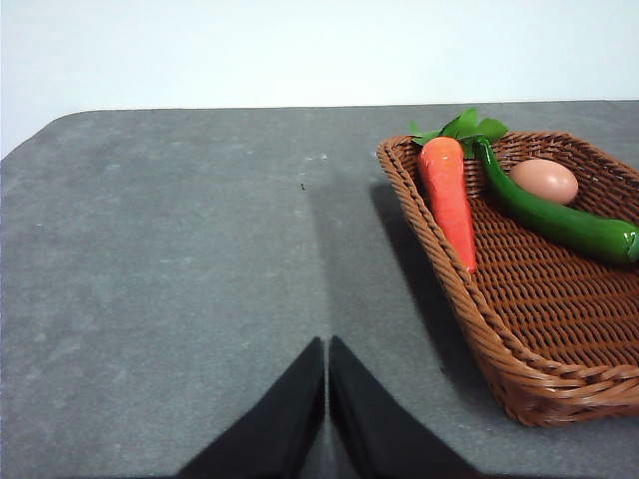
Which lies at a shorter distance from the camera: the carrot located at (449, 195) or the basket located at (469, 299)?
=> the basket
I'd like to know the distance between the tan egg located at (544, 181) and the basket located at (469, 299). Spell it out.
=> twenty-one centimetres
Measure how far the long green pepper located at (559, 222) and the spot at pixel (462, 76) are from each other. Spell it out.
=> forty-four centimetres
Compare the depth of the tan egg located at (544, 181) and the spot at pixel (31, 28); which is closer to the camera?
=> the tan egg located at (544, 181)
